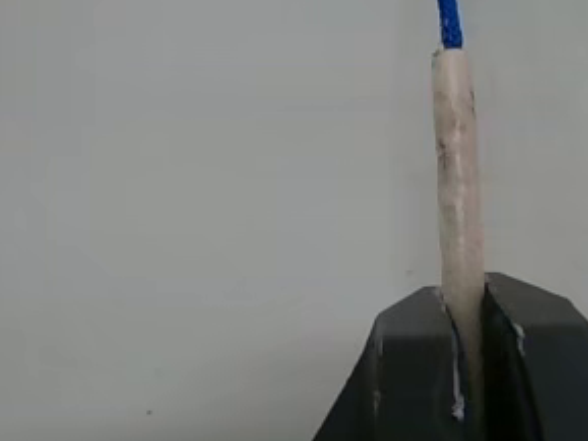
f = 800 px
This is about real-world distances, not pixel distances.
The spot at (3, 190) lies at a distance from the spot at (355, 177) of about 5.6 centimetres.
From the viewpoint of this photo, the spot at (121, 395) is 12.2 centimetres away.
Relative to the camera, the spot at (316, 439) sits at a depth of 7.1 centimetres.
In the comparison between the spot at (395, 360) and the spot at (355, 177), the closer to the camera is the spot at (395, 360).
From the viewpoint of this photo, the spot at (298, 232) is 12.8 centimetres away.
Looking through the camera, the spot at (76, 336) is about 12.6 centimetres away.
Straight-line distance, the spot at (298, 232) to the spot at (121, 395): 3.7 centimetres.
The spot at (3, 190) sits 13.3 centimetres from the camera.
